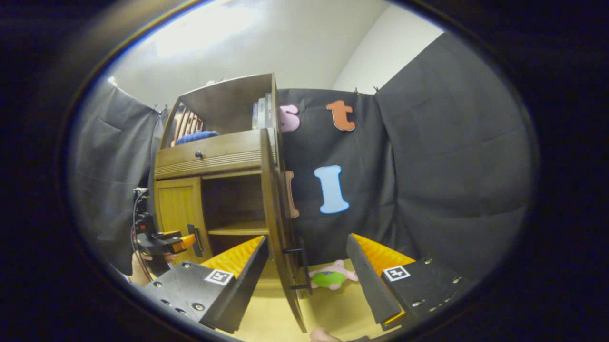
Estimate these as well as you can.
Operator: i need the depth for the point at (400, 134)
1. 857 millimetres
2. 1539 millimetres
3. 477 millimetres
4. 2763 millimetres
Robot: 1. 857 millimetres
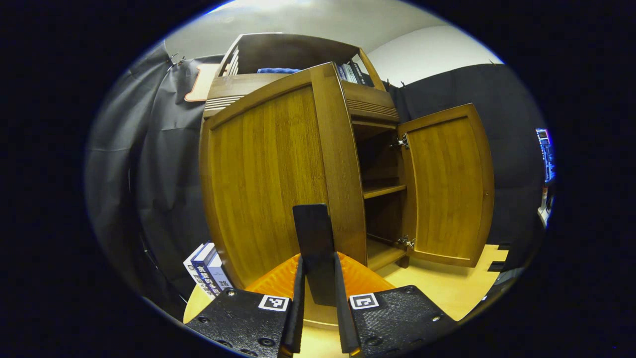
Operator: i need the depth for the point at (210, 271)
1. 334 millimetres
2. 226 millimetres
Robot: 2. 226 millimetres
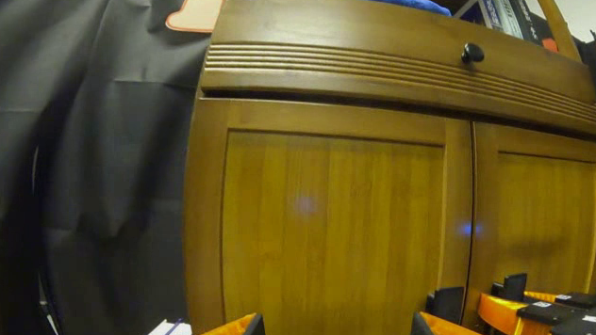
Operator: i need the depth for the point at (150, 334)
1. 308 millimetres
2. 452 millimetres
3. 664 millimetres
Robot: 1. 308 millimetres
